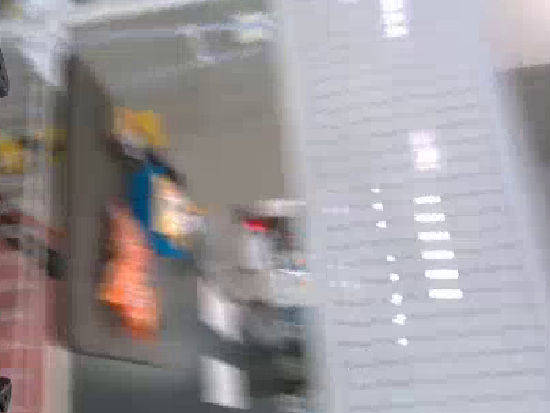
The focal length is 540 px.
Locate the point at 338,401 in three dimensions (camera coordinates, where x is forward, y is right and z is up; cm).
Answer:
(40.4, 4.8, -14.8)

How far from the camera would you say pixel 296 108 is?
49.5cm

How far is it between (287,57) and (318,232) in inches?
6.92

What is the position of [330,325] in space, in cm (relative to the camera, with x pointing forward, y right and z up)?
(42.5, 4.3, -9.4)

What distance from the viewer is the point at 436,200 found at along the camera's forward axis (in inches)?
17.96

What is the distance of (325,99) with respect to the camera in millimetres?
496

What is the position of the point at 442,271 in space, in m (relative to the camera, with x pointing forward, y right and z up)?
(0.435, 0.131, -0.052)

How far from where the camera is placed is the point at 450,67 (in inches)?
19.72

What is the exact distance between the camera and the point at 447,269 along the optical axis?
43.5 cm

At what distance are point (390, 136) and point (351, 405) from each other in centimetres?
22.8

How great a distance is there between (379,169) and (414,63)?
11.0cm

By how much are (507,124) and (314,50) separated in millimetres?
182

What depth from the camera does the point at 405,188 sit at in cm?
46.1

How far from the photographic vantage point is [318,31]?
0.525 meters

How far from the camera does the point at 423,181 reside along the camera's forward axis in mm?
463

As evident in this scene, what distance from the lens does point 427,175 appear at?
0.464m
